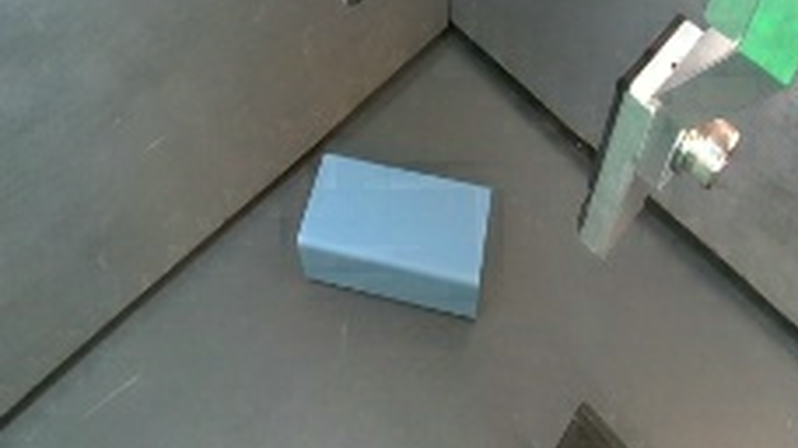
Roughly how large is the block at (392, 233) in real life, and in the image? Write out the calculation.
True size: about 9.9 cm
Edges: (302, 213), (480, 253)
Size in the image = sqrt((480 - 302)^2 + (253 - 213)^2) = 182 px
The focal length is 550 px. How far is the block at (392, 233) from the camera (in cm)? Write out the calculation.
Distance = focal length * true size / size in the image = 550 * 9.9 / 182 = 29.9 cm
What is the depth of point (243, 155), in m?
0.334
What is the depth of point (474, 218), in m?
0.303
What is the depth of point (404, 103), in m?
0.383
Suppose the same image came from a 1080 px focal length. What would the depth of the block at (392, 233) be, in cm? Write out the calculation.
Distance = focal length * true size / size in the image = 1080 * 9.9 / 182 = 58.7 cm
